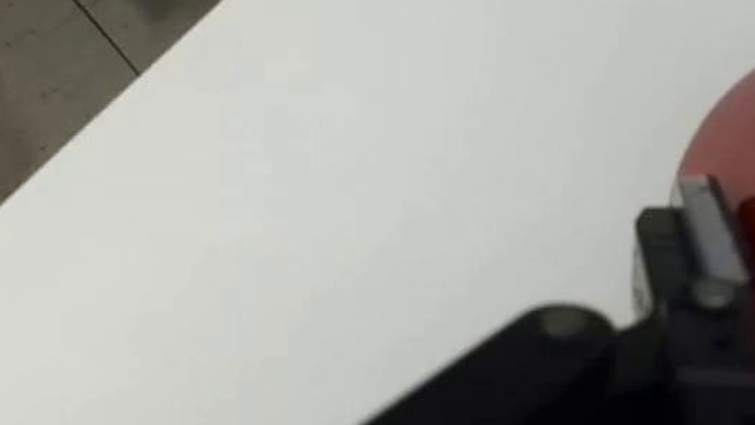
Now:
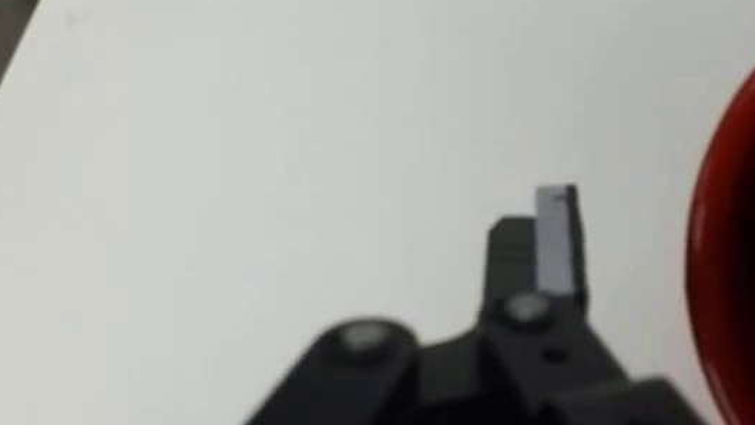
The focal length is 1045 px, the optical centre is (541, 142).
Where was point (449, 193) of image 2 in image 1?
[556, 206]
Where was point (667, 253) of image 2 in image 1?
hidden
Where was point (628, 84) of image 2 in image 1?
hidden
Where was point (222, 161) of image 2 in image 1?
[394, 113]
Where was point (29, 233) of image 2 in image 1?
[224, 104]
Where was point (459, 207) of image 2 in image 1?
[559, 219]
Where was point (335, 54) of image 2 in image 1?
[510, 70]
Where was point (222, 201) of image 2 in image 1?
[382, 142]
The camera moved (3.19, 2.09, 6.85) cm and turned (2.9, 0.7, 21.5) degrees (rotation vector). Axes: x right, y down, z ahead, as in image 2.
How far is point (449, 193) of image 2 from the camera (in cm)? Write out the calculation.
In image 1: (556, 206)
Lens distortion: small
With the camera's turn undone = (556, 206) rotated by (-2.9, -0.7, -21.5) degrees = (576, 250)
Parallax in x = 576 − 449 = 127 px
Pixels from centre = 576 − 541 = 35 px
Depth = (focal length × move right − pixels from centre × move ahead) ÷ parallax = (1045 × 3.19 − 35 × 6.85) ÷ 127 = (3333.55 − 239.75) ÷ 127 = 3093.8 ÷ 127 = 24.4 cm
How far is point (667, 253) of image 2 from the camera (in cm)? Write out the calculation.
In image 1: hidden, so can't triangulate
Estimated depth ≈ 23.4 cm
